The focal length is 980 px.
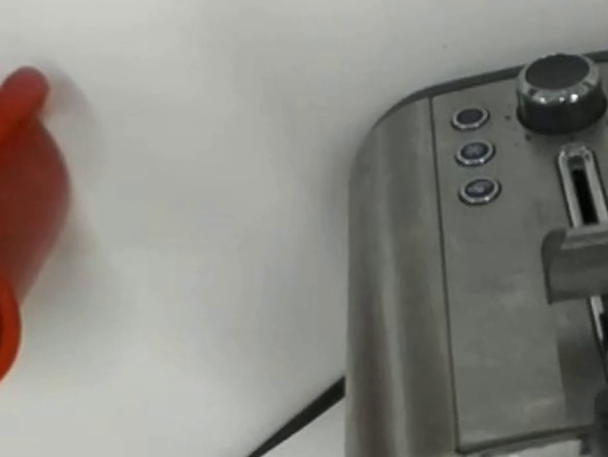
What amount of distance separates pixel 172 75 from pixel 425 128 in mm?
92

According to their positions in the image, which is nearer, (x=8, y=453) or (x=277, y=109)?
(x=277, y=109)

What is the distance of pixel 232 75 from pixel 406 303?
0.126 meters

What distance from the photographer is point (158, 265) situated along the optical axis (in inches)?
15.12

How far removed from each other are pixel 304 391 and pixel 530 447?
0.224 m

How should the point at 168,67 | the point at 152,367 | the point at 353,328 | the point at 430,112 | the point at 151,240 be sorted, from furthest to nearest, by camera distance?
the point at 152,367 > the point at 151,240 > the point at 168,67 > the point at 430,112 > the point at 353,328

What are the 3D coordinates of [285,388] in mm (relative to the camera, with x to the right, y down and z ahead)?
(-8, 67, 413)

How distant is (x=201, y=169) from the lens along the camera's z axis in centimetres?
35.8

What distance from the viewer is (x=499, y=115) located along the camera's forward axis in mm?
289

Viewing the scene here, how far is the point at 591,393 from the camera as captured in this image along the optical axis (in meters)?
0.199

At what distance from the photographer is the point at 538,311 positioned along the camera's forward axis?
0.221 metres

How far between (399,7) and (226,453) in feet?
0.719

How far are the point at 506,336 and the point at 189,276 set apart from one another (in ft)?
0.616

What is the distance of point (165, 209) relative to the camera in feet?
1.212

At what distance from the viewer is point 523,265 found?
235 millimetres

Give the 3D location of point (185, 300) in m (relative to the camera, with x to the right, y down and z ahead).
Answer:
(-0.044, 0.028, 0.392)

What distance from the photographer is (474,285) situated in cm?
23.5

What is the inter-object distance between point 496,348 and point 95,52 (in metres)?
0.182

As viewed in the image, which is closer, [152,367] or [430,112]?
[430,112]

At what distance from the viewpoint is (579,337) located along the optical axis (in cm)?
21.1

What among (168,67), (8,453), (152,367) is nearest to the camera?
(168,67)

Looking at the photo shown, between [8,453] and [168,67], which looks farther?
[8,453]

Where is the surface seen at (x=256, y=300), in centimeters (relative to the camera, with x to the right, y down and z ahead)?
(-1.8, 2.8, 38.8)
